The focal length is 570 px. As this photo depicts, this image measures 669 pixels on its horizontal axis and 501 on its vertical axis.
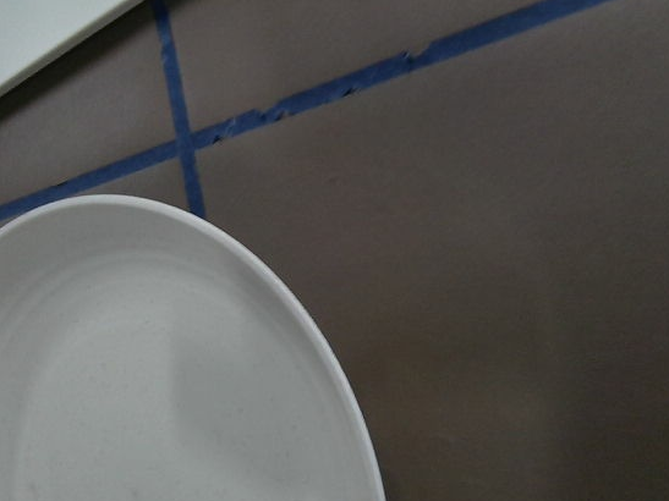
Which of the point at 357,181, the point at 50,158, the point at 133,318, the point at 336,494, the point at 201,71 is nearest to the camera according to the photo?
the point at 336,494

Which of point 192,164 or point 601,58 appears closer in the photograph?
point 601,58

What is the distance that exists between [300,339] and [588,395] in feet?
0.376

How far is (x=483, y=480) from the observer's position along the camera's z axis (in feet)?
0.740

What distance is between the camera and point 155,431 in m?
0.199

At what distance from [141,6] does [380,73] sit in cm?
14.4

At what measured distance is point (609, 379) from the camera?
20.9cm

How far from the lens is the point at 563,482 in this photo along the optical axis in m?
0.215

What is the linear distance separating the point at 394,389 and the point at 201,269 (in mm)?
100

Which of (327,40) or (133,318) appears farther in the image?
(327,40)

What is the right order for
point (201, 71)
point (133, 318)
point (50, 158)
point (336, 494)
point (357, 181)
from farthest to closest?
point (50, 158)
point (201, 71)
point (357, 181)
point (133, 318)
point (336, 494)

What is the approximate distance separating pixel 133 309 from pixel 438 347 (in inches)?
4.74

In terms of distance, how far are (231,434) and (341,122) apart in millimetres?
141

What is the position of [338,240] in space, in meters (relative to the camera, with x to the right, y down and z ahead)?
(0.002, -0.005, 0.253)

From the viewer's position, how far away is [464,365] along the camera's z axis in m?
0.230

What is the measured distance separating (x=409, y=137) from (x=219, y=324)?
0.375ft

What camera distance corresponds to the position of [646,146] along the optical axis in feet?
0.679

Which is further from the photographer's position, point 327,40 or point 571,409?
point 327,40

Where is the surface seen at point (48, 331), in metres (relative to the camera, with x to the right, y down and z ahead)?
(-0.109, 0.031, 0.215)

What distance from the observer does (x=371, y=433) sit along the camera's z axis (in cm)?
24.3

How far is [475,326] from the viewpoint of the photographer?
0.750ft

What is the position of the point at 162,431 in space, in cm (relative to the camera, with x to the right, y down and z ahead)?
(-6.0, 6.3, 19.8)

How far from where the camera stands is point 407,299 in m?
0.240
